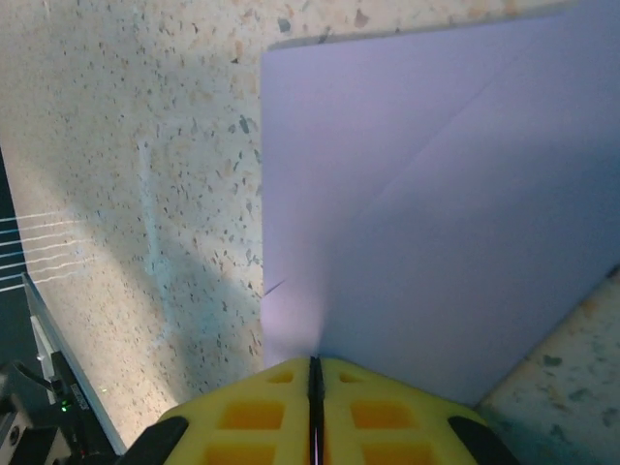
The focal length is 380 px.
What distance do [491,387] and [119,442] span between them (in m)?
0.34

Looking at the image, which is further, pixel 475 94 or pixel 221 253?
pixel 221 253

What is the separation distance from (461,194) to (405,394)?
3.8 centimetres

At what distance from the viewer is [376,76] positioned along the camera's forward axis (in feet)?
0.22

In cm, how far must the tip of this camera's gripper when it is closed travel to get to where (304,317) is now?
1.5

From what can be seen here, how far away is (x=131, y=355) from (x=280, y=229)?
0.18 metres

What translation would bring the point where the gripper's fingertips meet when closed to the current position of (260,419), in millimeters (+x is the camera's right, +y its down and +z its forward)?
(-11, 0, -22)

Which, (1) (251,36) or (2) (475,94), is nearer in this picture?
(2) (475,94)

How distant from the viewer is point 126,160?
0.542ft

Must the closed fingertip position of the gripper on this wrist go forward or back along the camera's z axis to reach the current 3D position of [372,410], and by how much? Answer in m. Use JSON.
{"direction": "back", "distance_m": 0.023}

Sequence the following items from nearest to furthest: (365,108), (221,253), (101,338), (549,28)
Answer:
(549,28) → (365,108) → (221,253) → (101,338)

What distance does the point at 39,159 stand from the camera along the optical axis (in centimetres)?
31.1

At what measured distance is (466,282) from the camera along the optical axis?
0.06 m

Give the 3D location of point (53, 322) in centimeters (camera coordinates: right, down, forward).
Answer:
(-30.7, 10.2, 44.7)

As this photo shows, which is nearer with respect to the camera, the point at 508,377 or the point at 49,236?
the point at 508,377

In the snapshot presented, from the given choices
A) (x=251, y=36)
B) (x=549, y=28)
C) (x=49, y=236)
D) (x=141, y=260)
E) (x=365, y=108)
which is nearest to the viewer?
(x=549, y=28)

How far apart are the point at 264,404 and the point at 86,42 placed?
184 mm

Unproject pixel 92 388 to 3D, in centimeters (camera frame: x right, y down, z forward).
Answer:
(-20.1, 14.0, 34.5)

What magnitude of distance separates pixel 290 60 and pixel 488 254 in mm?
57

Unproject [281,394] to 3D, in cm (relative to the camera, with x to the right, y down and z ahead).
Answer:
(-0.6, 3.0, 7.1)

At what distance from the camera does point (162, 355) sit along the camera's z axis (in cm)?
18.4

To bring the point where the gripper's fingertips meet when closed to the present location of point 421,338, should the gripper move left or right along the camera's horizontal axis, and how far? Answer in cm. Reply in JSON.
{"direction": "right", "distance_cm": 1.9}

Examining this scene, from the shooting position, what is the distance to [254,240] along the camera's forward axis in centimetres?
10.6

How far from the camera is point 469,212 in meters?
0.06

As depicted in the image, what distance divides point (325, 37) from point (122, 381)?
262mm

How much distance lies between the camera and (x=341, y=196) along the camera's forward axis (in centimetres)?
7.8

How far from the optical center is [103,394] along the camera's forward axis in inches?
12.44
